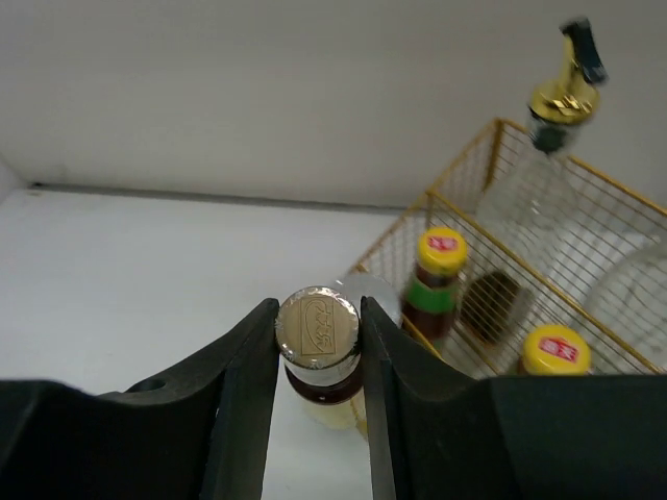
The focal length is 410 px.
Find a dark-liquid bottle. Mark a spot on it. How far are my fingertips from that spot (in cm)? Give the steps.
Where the fingertips would meet: pixel (321, 306), depth ≈ 14.9 cm
Dark-liquid bottle: pixel (431, 291), depth ≈ 29.0 cm
Ahead = object depth - fingertip depth = 29.0 - 14.9 = 14.1 cm
Right of the fingertips ≈ 7.3 cm
Down from the fingertips ≈ 0.8 cm
Total distance = √(ahead² + right² + down²) = √(14.1² + 7.3² + 0.8²) = 15.9 cm
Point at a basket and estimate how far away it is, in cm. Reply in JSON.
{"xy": [617, 221], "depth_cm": 53.9}
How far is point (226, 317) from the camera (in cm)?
53.1
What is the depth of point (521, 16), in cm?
39.7
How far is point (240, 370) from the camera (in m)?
0.09
